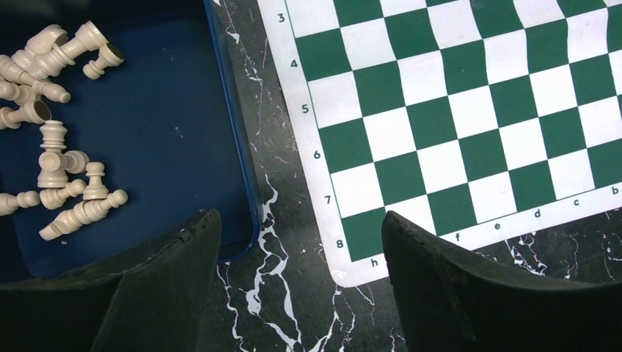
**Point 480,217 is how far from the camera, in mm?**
266

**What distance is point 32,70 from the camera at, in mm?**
216

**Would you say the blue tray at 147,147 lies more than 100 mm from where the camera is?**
yes

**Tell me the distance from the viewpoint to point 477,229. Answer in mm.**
266

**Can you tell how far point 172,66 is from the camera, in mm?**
241

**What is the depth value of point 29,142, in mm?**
233

